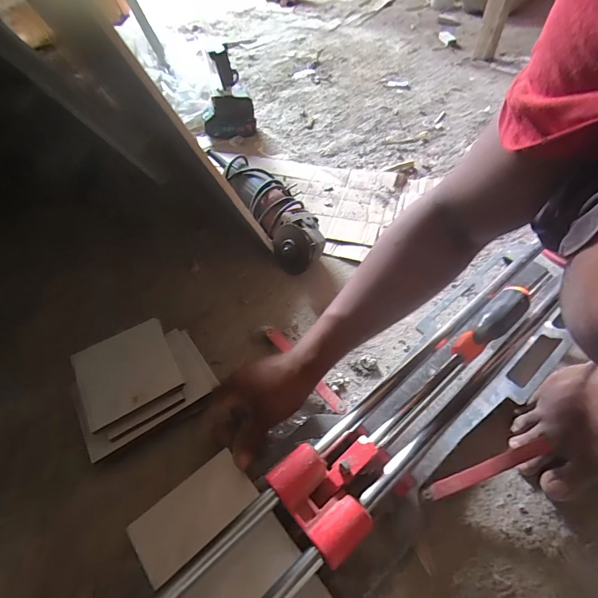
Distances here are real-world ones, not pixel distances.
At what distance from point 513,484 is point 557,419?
3.31 inches

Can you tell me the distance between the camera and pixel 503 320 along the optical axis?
38.6cm

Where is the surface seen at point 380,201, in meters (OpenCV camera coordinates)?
(0.152, -0.182, 0.679)

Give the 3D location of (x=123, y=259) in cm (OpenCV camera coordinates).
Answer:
(-35.7, -7.9, 74.2)

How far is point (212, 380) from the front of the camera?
425 mm

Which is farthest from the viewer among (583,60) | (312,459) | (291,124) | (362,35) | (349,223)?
(362,35)

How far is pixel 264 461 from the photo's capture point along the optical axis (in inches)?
15.31

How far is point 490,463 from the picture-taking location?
368mm

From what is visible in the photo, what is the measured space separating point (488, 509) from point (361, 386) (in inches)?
6.97

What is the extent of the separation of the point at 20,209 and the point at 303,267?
1.810 feet

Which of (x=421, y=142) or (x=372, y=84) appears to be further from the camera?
(x=372, y=84)

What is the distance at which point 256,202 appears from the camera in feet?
1.921

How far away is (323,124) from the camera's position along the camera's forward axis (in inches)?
35.17

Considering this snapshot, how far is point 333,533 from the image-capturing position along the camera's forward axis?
27.7 cm

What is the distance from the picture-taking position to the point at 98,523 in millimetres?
373

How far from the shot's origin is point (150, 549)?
12.59 inches

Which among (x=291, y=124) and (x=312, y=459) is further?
(x=291, y=124)

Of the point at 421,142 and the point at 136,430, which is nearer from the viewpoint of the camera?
the point at 136,430

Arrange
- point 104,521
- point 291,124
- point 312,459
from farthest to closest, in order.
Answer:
point 291,124
point 104,521
point 312,459

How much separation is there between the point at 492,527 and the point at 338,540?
18.4 centimetres

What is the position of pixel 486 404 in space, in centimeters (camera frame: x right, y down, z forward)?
(21.4, 12.1, 41.7)

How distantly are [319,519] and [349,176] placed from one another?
2.008ft

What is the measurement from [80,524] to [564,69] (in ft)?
1.741
